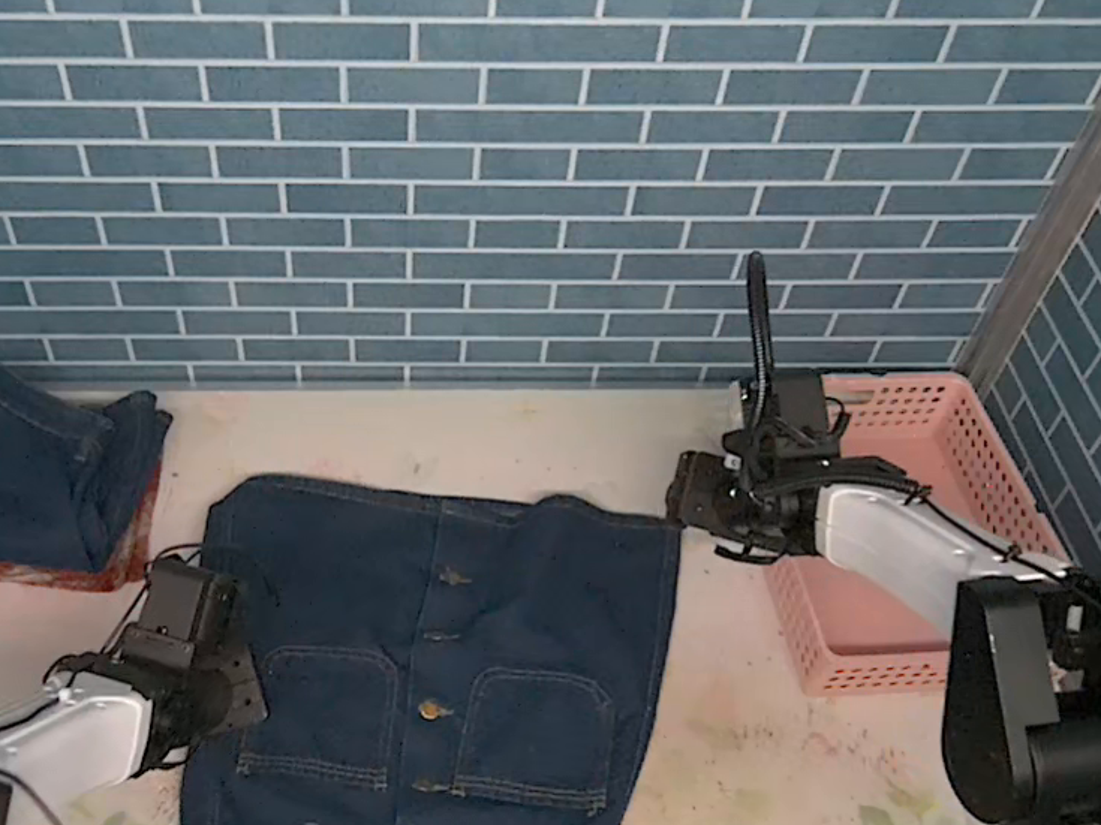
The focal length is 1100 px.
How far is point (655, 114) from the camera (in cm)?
101.8
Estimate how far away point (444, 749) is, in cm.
95.0
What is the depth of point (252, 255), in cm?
114.5
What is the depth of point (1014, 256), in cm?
114.9
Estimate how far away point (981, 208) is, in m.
1.106
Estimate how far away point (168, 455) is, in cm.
116.7
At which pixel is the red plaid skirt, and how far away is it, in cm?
(104, 578), 105.1 cm
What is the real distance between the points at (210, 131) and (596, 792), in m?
0.689
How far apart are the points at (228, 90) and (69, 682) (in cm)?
59.9
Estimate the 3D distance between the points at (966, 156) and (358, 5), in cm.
59.8
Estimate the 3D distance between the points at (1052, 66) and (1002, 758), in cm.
72.9
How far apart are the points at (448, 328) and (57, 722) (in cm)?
73.6
